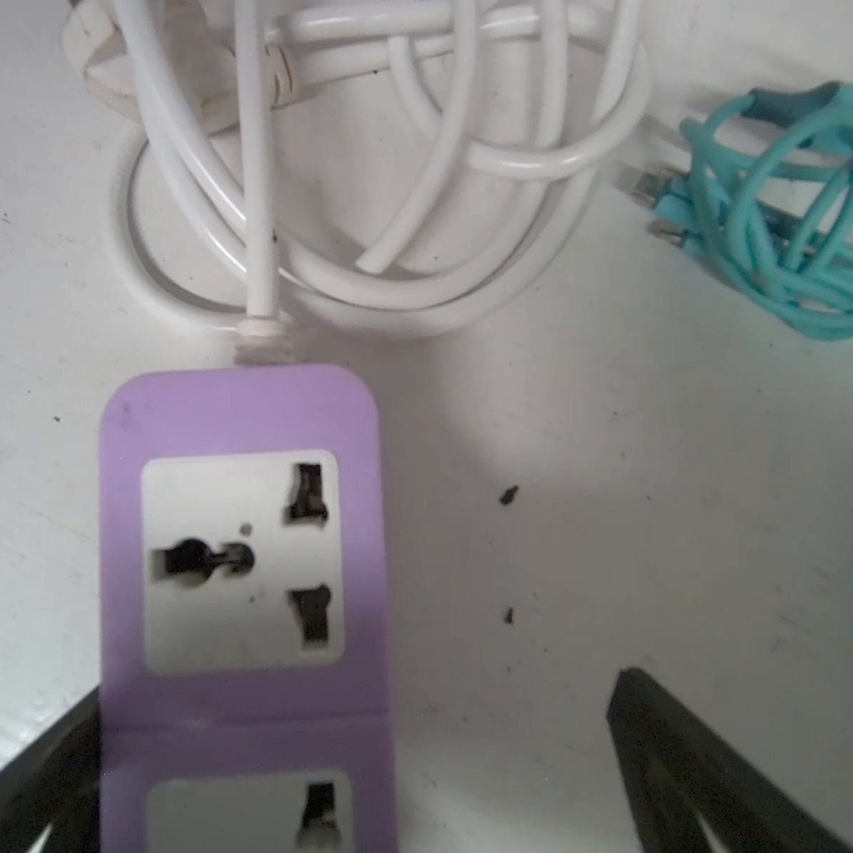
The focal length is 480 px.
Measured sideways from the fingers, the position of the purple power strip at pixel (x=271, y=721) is 1.8 cm to the left.
